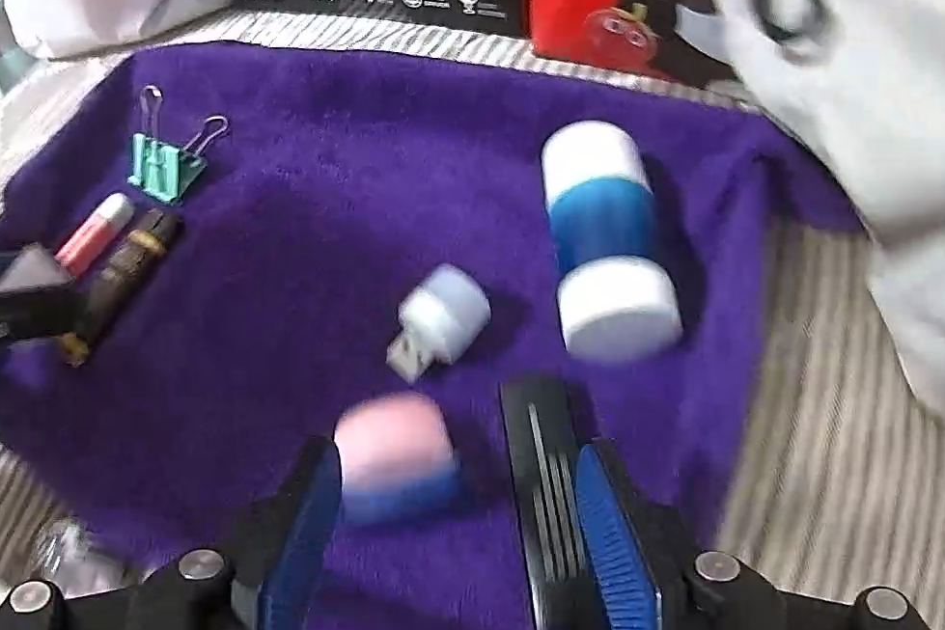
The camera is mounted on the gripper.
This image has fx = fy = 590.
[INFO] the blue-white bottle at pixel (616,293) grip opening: 3 centimeters.
